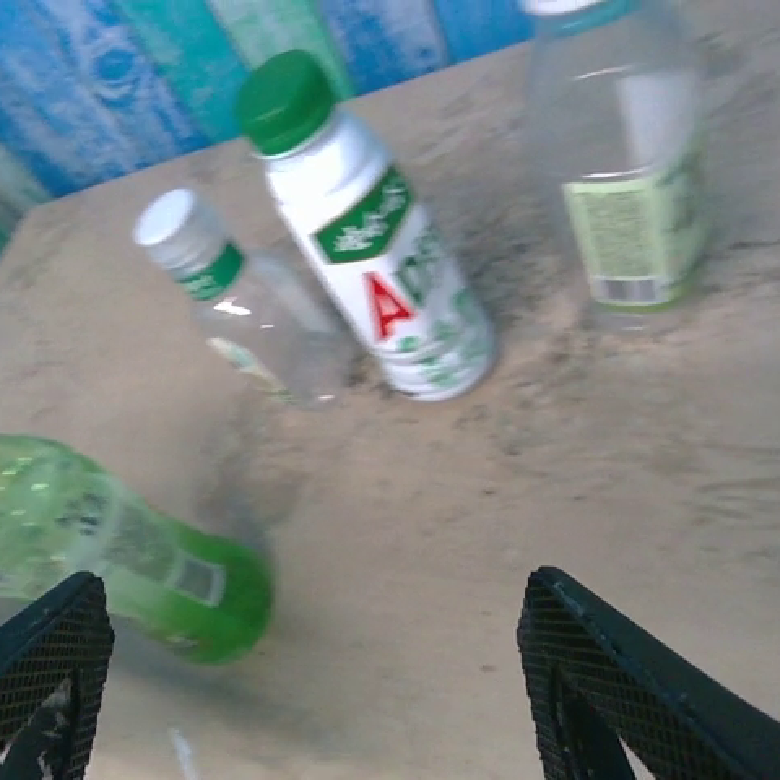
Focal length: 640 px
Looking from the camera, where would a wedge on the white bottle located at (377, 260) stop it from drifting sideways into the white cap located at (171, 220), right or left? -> Left.
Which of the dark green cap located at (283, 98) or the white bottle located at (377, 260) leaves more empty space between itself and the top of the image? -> The white bottle.
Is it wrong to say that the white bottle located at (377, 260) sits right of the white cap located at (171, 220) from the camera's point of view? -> No.
